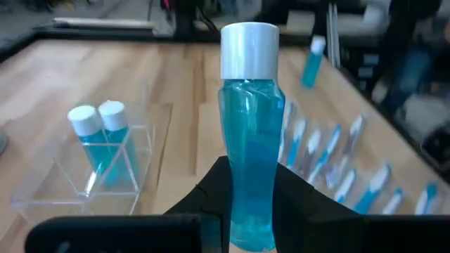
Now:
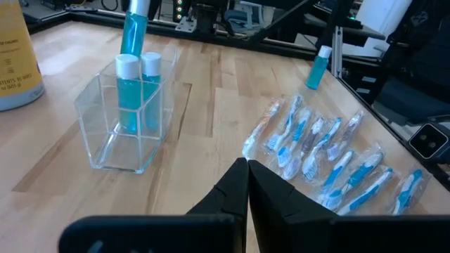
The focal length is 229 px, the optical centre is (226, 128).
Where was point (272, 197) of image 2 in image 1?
on the gripper
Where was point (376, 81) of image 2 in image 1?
[379, 61]
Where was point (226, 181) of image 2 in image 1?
on the gripper
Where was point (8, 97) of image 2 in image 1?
out of view
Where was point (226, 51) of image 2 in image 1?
[210, 51]
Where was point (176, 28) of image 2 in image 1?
[154, 31]
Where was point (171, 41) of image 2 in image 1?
[150, 48]
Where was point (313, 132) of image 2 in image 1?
[310, 151]
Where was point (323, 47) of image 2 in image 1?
[315, 39]
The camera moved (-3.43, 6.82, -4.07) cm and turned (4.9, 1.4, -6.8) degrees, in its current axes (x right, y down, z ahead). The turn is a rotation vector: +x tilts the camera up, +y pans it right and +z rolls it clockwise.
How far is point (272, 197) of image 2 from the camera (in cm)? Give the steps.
In image 1: it moves with the camera, so can't triangulate
Depth: about 6.9 cm
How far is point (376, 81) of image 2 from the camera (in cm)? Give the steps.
In image 1: (379, 61)
Lens distortion: small
With the camera's turn undone = (379, 61) rotated by (-4.9, -1.4, 6.8) degrees = (374, 100)
Shift in y = 100 - 81 = 19 px
Pixels from centre = 100 - 128 = -28 px
Depth = (focal length * move down - pixels from centre * move ahead) / shift = (229 * 6.82 - (-28) * (-4.07)) / 19 = (1561.78 - 113.96) / 19 = 1447.82 / 19 = 76.2 cm
